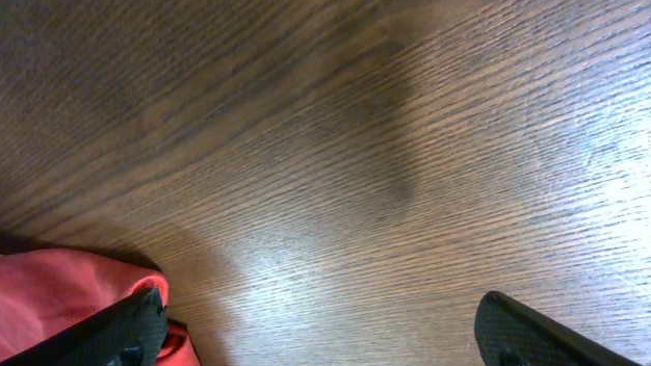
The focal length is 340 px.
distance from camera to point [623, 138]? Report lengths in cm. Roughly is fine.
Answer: About 10 cm
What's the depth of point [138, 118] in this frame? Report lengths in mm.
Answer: About 142 mm
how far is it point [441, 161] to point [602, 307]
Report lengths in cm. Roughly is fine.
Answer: About 9 cm
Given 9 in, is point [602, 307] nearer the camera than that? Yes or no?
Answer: Yes
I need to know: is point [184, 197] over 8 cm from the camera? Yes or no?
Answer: Yes
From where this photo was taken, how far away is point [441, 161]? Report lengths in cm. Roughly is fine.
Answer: About 12 cm
